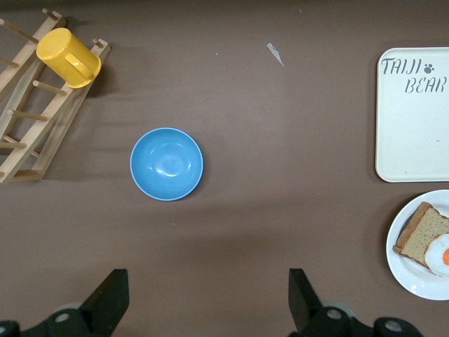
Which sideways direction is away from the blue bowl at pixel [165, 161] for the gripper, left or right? right
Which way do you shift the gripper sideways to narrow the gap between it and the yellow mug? left
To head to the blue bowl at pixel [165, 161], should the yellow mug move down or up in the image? down
